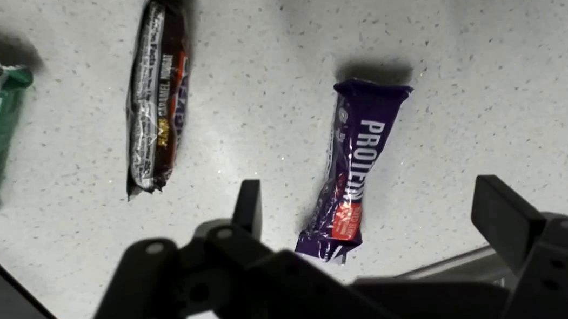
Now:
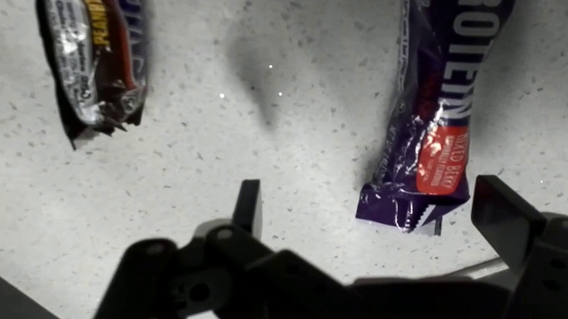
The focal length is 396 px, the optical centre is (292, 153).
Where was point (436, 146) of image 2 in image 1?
[344, 213]
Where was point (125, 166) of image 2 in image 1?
[145, 209]
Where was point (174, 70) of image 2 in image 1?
[192, 154]
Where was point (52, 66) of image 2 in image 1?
[129, 154]
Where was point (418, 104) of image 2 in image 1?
[335, 190]
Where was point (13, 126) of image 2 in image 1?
[72, 179]
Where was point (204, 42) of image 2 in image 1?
[214, 141]
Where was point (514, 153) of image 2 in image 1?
[389, 216]
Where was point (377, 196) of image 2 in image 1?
[309, 238]
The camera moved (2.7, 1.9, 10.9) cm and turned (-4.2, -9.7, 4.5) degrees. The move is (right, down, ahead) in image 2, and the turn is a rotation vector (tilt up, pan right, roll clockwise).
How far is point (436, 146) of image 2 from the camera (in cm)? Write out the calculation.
Match in image 1: (344, 213)
Lens distortion: small
Corrected for the turn = (344, 213) rotated by (4.2, 9.7, -4.5) degrees = (417, 178)
Shift in y = 178 - 146 = 32 px
Pixels from centre = 178 - 153 = 25 px
Depth = (focal length * move down - pixels from centre * move ahead) / shift = (396 * 1.9 - 25 * 10.9) / 32 = (752.4 - 272.5) / 32 = 479.9 / 32 = 15.0 cm
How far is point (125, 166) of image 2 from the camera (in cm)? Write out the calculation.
Match in image 1: (145, 209)
Lens distortion: small
Corrected for the turn = (145, 209) rotated by (4.2, 9.7, -4.5) degrees = (222, 186)
Shift in x = 222 - 125 = 97 px
Pixels from centre = 222 - 292 = -70 px
Depth = (focal length * move right - pixels from centre * move ahead) / shift = (396 * 2.7 - (-70) * 10.9) / 97 = (1069.2 - (-763)) / 97 = 1832.2 / 97 = 18.9 cm
